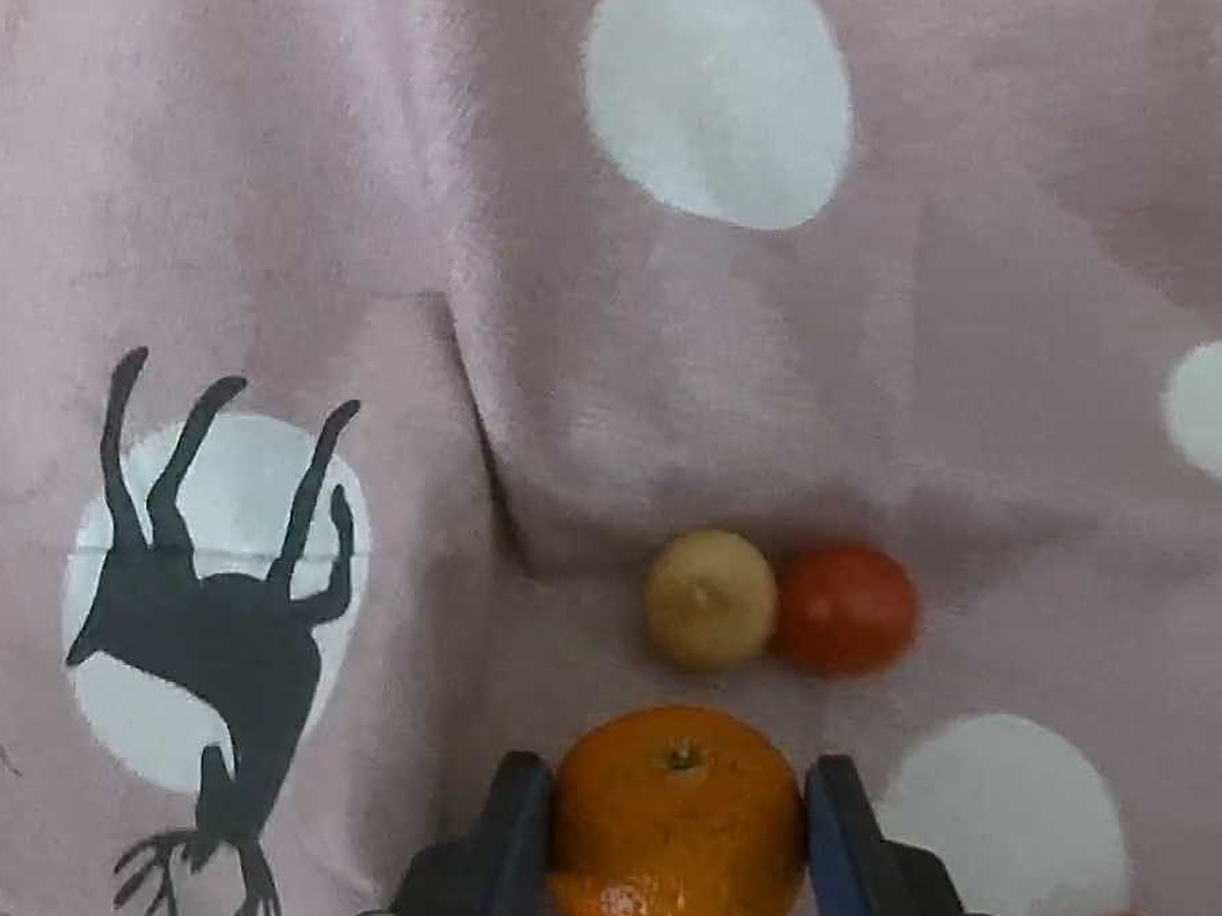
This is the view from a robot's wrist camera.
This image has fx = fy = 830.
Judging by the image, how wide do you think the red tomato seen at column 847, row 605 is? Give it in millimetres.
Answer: 28 millimetres
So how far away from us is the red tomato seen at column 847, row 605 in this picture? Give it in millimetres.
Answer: 154 millimetres
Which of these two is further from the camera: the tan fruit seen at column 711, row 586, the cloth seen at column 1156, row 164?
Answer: The cloth
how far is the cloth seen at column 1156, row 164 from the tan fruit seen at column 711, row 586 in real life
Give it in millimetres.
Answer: 164 millimetres
